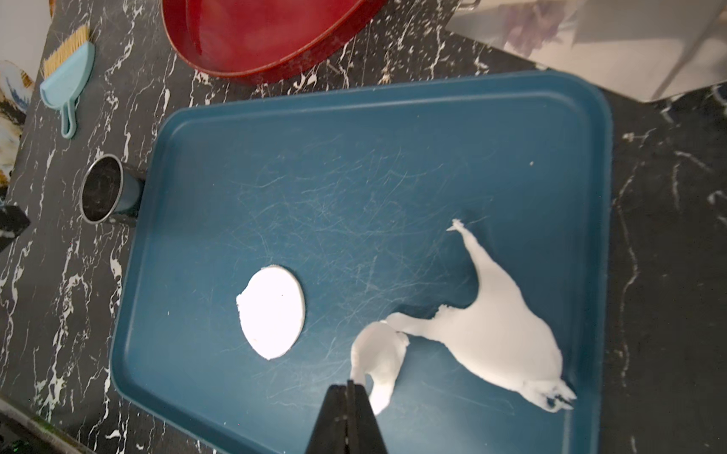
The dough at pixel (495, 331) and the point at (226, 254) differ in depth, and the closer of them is the dough at pixel (495, 331).
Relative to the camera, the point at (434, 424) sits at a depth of 17 centimetres.
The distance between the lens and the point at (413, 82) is 21 centimetres.
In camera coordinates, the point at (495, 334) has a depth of 17 centimetres.
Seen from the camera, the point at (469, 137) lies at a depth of 20 centimetres.
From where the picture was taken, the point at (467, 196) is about 19 centimetres away.
